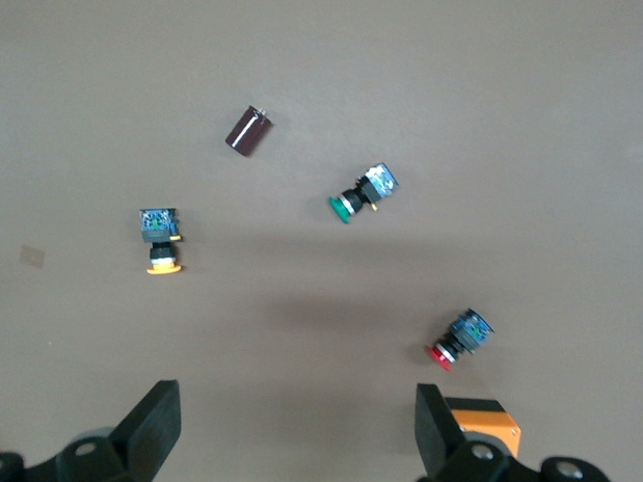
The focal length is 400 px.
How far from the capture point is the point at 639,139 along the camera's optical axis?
477 millimetres

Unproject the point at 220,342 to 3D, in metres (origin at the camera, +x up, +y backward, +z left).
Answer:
(-0.133, -0.527, 0.132)

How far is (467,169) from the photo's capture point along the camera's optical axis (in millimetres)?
485

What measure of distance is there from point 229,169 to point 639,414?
0.636 meters

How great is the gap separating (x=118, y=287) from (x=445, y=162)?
1.439 ft

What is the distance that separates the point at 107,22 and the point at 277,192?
27.5 centimetres

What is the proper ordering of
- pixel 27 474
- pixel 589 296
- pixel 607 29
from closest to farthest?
1. pixel 27 474
2. pixel 607 29
3. pixel 589 296

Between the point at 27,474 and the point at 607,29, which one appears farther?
the point at 607,29

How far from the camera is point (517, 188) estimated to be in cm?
48.8

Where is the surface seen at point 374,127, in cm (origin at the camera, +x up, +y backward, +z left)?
(13.5, -47.9, -6.3)

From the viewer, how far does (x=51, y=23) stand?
0.467m

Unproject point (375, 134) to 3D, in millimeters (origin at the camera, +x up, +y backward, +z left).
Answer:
(127, -480, -65)

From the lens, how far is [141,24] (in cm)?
46.5

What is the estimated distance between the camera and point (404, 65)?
46.7 cm

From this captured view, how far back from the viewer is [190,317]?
0.522m

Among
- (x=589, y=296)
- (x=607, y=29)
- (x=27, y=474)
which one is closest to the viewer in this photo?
(x=27, y=474)

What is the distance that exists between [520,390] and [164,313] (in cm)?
48.4

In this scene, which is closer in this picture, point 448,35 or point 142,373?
point 448,35

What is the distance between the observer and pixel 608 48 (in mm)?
461

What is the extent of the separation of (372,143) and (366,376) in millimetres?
301

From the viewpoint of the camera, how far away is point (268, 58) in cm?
46.9

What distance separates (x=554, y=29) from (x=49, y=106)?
0.600m

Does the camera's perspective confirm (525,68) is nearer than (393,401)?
Yes
